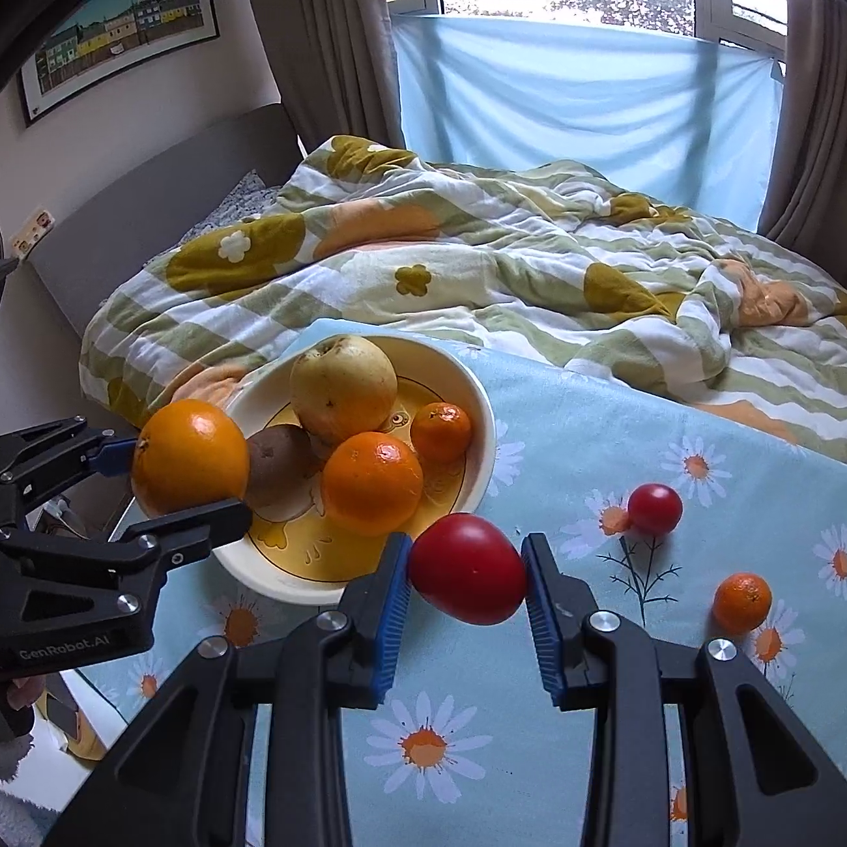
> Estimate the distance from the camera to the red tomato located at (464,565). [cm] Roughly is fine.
10 cm
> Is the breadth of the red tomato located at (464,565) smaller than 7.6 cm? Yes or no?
yes
